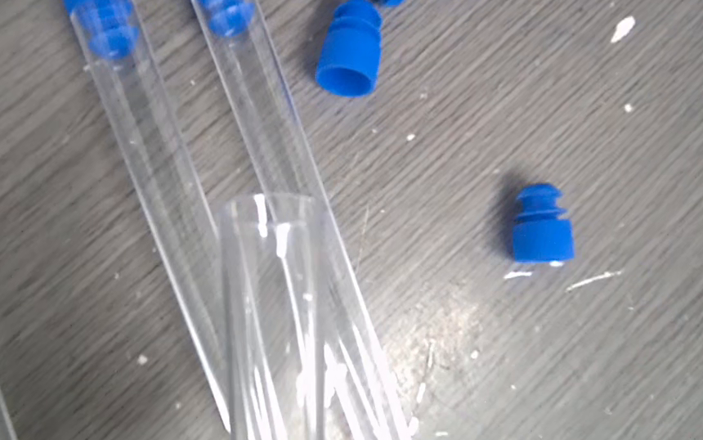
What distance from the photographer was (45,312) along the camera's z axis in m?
0.12

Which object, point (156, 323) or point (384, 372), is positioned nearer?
point (156, 323)

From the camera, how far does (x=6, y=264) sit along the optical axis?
11.7 centimetres

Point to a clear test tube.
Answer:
(271, 364)

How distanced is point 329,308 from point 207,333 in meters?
0.03

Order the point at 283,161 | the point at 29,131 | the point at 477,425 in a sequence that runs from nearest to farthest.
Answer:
the point at 29,131 → the point at 283,161 → the point at 477,425

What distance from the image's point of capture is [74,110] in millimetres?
124

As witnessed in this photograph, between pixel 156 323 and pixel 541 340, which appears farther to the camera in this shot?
pixel 541 340

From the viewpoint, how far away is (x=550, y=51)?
0.591 feet

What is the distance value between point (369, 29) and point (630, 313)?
120 mm

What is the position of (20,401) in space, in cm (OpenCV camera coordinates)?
(-7.9, 4.0, 11.7)

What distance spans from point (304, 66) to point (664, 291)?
0.445ft

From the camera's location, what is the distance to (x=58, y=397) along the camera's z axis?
12.0 cm

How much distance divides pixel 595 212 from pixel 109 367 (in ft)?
0.49

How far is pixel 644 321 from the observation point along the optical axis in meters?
0.19

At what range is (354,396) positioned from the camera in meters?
0.15

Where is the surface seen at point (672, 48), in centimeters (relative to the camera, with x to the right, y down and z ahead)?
(10.0, -5.1, 19.9)

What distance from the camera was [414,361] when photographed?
159mm
